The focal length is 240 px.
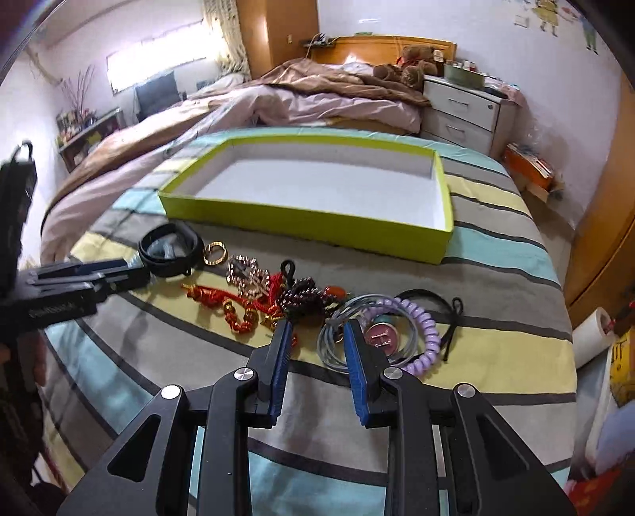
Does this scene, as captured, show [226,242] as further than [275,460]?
Yes

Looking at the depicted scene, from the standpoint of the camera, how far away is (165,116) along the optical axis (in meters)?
1.161

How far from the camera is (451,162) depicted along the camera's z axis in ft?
0.917

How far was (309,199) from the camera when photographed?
0.753ft

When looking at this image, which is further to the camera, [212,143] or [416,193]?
[212,143]

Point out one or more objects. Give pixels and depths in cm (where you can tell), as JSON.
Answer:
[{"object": "gold ring", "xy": [215, 252]}, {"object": "thin black hair tie", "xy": [445, 314]}, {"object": "purple spiral band", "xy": [427, 330]}, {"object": "grey wire ring", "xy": [330, 350]}, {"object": "empty lime-green box", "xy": [318, 228], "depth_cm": 18.0}]

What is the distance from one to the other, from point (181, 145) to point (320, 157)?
504 mm

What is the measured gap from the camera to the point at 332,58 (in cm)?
157.3

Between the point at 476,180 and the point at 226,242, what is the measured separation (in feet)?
0.983

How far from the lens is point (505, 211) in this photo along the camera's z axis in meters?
0.207

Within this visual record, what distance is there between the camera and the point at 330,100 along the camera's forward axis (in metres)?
0.792

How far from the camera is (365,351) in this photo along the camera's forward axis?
0.094 metres

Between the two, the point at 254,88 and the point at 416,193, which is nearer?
the point at 416,193

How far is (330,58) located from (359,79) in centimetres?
104.7

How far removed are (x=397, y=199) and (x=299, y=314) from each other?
0.156 m

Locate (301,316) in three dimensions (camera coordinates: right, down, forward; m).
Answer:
(-0.008, 0.028, 0.135)

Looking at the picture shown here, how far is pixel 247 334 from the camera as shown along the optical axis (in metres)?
0.145

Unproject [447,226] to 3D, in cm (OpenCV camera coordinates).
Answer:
(9.3, -2.8, 15.3)
